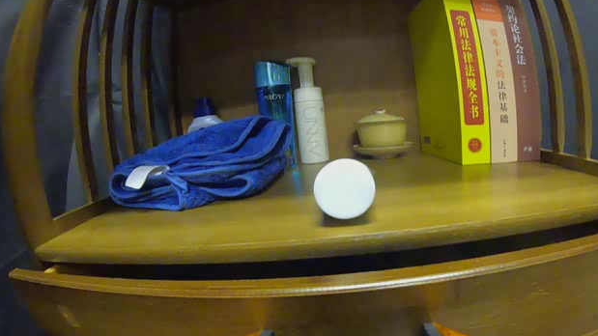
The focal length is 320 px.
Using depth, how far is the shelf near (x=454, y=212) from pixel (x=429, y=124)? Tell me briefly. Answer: Straight line: 30.5 cm.
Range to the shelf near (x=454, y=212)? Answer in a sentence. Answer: It's roughly 19.8 cm from the lens.
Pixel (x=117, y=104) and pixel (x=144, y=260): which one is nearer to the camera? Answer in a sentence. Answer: It's pixel (x=144, y=260).
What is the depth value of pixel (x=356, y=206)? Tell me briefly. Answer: Looks like 19.7 cm.
